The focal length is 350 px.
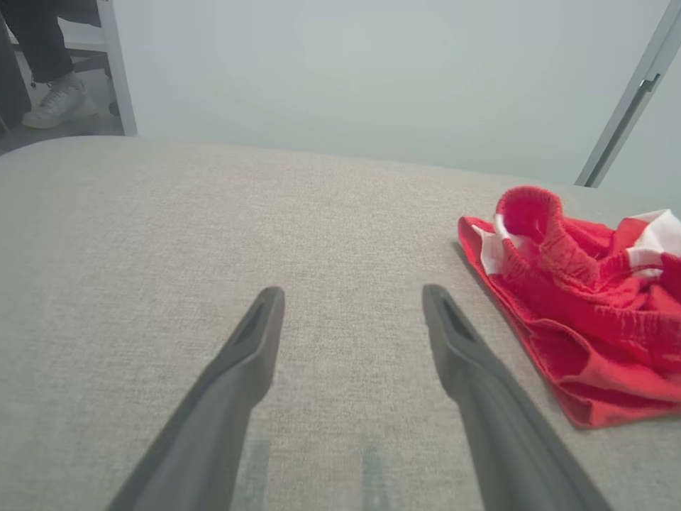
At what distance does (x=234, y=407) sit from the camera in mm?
71

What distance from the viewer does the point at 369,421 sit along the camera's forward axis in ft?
0.537

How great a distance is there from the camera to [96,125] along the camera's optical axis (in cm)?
174.8

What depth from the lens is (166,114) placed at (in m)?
0.627

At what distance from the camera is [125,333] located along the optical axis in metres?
0.185

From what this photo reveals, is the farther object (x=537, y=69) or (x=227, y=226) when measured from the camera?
(x=537, y=69)

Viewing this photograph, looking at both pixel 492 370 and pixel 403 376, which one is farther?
pixel 403 376

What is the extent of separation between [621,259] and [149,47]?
2.233 ft

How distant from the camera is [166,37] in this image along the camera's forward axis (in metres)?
0.546

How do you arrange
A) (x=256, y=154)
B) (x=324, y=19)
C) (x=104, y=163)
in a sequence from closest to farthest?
(x=104, y=163)
(x=256, y=154)
(x=324, y=19)

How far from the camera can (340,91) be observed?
0.613 m

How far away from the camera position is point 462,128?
2.160 ft

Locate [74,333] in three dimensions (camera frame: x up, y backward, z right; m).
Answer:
(-0.040, -0.183, -0.136)

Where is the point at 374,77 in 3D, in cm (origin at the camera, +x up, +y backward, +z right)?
(30.9, -59.9, 5.8)

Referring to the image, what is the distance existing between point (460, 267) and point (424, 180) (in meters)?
0.153

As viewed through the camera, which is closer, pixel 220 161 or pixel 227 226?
pixel 227 226

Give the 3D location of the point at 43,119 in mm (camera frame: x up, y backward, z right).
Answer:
(595, -1528, -1300)

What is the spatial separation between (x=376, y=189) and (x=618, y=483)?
27.0cm

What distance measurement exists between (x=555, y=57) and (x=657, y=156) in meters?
0.347

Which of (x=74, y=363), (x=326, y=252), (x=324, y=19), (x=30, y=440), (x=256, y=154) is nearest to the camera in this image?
(x=30, y=440)

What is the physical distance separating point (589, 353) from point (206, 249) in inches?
9.20

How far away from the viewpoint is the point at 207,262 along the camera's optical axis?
0.232m

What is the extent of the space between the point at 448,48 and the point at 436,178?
0.334 meters
